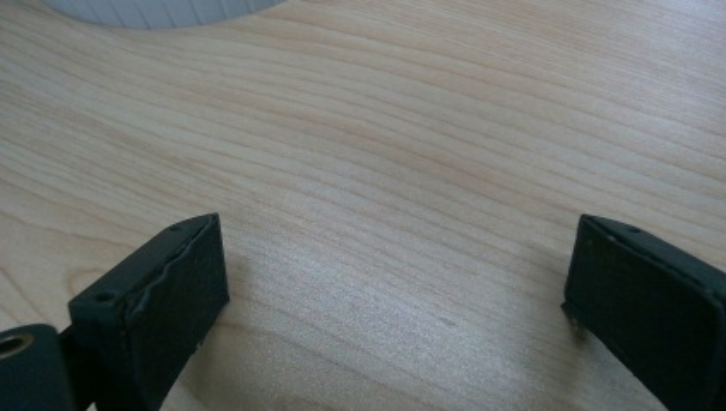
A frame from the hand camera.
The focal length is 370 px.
Of the spot at pixel (199,149) and the spot at pixel (194,26), which is a longer way from the camera?
Answer:
The spot at pixel (194,26)
Of the spot at pixel (134,381) and the spot at pixel (598,256), which is a longer way from the camera?
Answer:
The spot at pixel (598,256)
Of the spot at pixel (348,223) and the spot at pixel (646,96), which is a longer way from the camera?
Answer:
The spot at pixel (646,96)
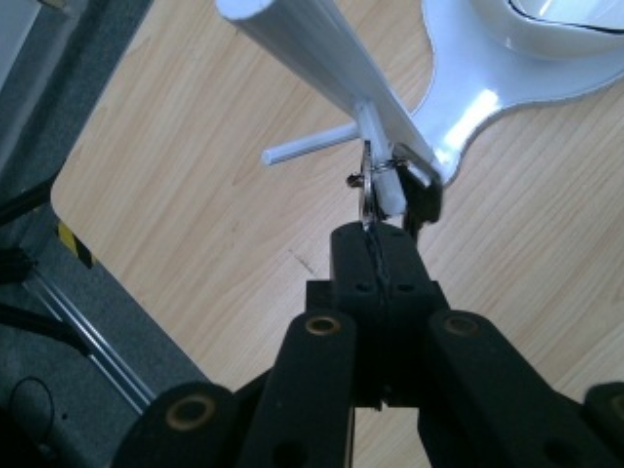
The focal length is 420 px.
Of the spot at pixel (556,94) and the spot at pixel (180,250), which is a longer way from the camera?
Answer:
The spot at pixel (180,250)
Of the spot at pixel (4,270) and the spot at pixel (351,268), which is a longer way from the camera?
Answer:
The spot at pixel (4,270)
